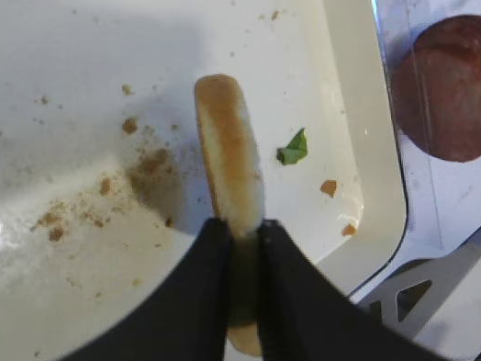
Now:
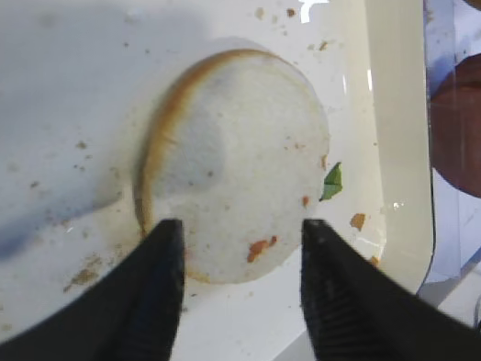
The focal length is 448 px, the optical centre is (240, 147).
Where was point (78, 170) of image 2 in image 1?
[34, 120]
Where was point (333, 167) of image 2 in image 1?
[297, 133]
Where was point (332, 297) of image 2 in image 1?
on the gripper
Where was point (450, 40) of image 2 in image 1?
[421, 10]
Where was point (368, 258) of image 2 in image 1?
[345, 225]
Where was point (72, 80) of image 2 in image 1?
[24, 40]
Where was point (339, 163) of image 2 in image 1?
[303, 129]
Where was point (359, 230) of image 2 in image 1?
[331, 196]
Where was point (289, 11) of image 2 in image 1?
out of view
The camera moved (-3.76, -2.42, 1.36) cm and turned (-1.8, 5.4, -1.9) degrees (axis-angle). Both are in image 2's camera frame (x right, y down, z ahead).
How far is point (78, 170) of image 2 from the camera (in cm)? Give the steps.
Same point in image 1: (34, 120)
Lens distortion: small
Corrected for the turn = (34, 120) rotated by (1.8, -5.4, 1.9) degrees = (-19, 96)
Shift in x = -19 - 78 = -97 px
Pixels from centre = -19 - 240 = -259 px
Depth = (focal length × move right - pixels from centre × move ahead) / shift = (448 × (-3.76) - (-259) × 1.36) / (-97) = (-1684.48 - (-352.24)) / (-97) = -1332.24 / (-97) = 13.7 cm
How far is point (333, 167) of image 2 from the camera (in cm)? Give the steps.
Same point in image 1: (297, 133)
Lens distortion: small
Corrected for the turn = (297, 133) rotated by (1.8, -5.4, 1.9) degrees = (255, 120)
Shift in x = 255 - 333 = -78 px
Pixels from centre = 255 - 240 = 15 px
Depth = (focal length × move right - pixels from centre × move ahead) / shift = (448 × (-3.76) - 15 × 1.36) / (-78) = (-1684.48 - 20.4) / (-78) = -1704.88 / (-78) = 21.9 cm
